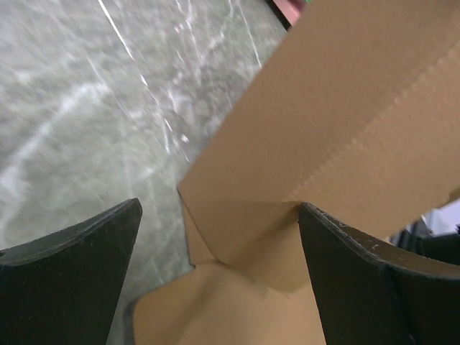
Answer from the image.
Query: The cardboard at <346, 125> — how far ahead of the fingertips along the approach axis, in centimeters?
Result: 1.9 cm
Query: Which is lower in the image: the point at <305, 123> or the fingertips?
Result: the fingertips
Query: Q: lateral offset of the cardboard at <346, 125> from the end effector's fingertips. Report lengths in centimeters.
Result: right 6.0 cm
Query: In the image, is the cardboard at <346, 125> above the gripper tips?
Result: yes
